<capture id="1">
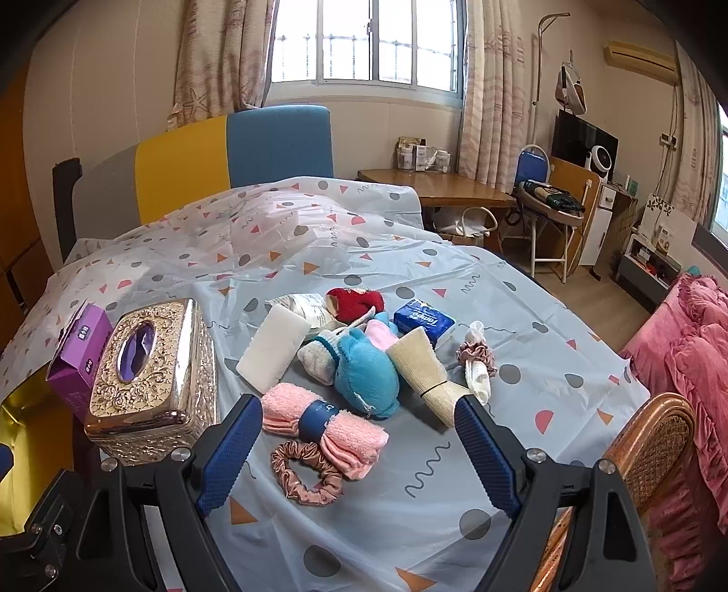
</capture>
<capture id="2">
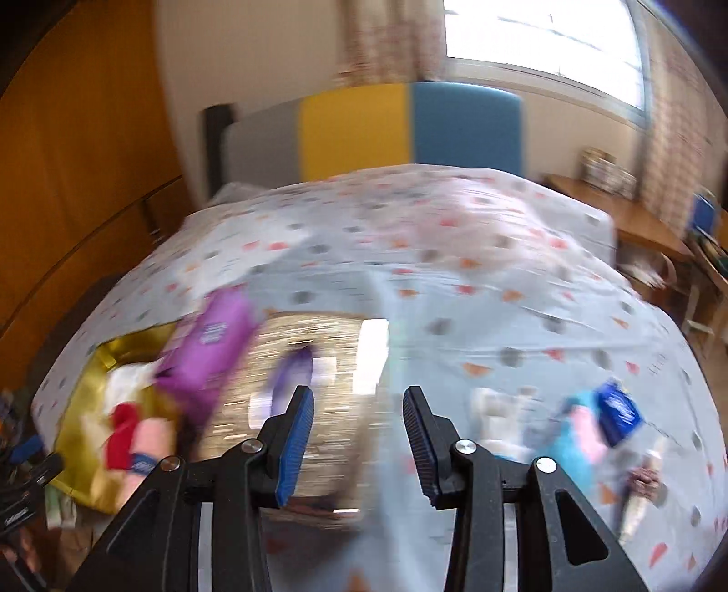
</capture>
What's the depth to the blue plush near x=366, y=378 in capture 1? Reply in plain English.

Measured from the camera, the blue plush near x=366, y=378 in capture 1 is 257 mm away.

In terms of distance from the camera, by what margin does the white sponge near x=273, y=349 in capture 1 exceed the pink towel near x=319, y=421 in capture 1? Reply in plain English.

From the camera, the white sponge near x=273, y=349 in capture 1 is more distant than the pink towel near x=319, y=421 in capture 1 by 74 mm.

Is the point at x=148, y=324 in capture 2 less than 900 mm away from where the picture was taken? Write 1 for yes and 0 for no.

1

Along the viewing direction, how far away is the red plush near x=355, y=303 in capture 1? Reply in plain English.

Relative to the camera, the red plush near x=355, y=303 in capture 1 sits at a depth of 379 mm.

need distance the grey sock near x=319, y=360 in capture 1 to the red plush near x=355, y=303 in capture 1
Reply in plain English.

Measured point to point, the grey sock near x=319, y=360 in capture 1 and the red plush near x=355, y=303 in capture 1 are 105 mm apart.

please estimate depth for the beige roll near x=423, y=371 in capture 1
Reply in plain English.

The photo places the beige roll near x=423, y=371 in capture 1 at a depth of 275 mm.

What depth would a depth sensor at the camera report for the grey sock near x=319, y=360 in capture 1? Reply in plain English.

The range from the camera to the grey sock near x=319, y=360 in capture 1 is 309 mm.

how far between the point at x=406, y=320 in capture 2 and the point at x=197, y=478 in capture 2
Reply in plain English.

The segment joining the point at x=406, y=320 in capture 2 and the point at x=197, y=478 in capture 2 has a length of 333 mm.

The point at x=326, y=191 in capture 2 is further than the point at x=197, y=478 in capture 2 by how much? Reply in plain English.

The range offset of the point at x=326, y=191 in capture 2 beyond the point at x=197, y=478 in capture 2 is 762 mm.

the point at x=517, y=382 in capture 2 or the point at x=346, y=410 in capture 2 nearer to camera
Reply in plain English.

Of the point at x=517, y=382 in capture 2 and the point at x=346, y=410 in capture 2, the one in front from the camera's view is the point at x=346, y=410 in capture 2.

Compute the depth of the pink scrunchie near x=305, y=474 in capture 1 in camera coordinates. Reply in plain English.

Judging by eye, the pink scrunchie near x=305, y=474 in capture 1 is 231 mm from the camera.

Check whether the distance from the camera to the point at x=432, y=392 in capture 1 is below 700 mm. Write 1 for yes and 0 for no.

1

